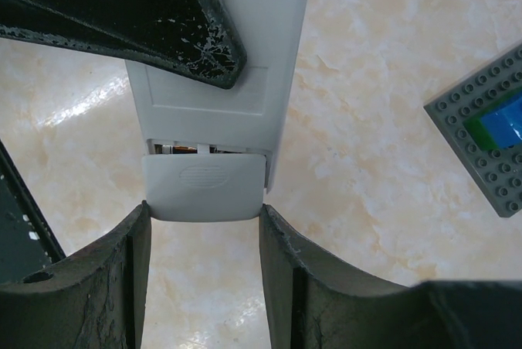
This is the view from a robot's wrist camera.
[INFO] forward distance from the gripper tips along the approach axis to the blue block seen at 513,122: 4.9 inches
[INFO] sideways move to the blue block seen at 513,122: 10.0 inches right
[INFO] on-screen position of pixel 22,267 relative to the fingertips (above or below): below
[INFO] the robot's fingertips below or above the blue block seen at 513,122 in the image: below
